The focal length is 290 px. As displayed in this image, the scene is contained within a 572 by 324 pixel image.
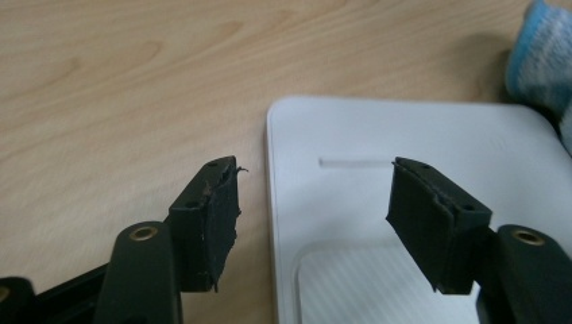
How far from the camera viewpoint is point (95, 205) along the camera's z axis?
0.126 meters

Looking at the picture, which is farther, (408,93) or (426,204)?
(408,93)

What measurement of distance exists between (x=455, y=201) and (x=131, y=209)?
0.123m

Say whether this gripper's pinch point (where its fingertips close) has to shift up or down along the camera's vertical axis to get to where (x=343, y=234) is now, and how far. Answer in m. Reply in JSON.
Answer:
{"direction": "down", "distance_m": 0.026}

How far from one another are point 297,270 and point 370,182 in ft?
0.192

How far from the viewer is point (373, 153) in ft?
0.524

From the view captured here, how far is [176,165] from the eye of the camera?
139mm

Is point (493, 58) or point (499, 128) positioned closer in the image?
point (499, 128)

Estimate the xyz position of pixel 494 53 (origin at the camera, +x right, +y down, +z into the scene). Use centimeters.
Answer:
(15.3, -8.0, 21.3)

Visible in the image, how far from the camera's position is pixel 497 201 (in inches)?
6.29

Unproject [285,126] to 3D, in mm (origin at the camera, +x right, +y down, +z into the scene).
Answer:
(-1, -19, 158)

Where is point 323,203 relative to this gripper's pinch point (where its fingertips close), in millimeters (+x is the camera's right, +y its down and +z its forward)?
(8, 12, 30)

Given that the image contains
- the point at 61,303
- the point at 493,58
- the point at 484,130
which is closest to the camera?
the point at 61,303

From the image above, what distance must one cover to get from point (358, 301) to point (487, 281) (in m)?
0.073

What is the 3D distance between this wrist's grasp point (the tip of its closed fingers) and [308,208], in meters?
0.031

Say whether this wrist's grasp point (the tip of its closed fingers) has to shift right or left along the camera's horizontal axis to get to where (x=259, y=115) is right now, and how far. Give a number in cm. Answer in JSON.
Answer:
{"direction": "left", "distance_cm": 2.4}

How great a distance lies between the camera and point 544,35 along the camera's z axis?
0.165 metres

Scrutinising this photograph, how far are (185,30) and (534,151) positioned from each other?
0.226 m

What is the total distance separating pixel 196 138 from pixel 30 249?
0.079m

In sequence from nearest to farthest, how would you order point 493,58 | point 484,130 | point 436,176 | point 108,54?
point 436,176, point 108,54, point 484,130, point 493,58

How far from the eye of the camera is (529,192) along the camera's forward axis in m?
0.166

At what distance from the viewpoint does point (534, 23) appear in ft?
0.546

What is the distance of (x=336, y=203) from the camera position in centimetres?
14.4

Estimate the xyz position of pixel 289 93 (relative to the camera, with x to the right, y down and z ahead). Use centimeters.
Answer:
(0.2, -3.9, 16.7)

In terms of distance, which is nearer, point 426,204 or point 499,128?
point 426,204

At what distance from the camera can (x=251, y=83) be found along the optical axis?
166mm

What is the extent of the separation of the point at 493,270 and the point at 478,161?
0.129m
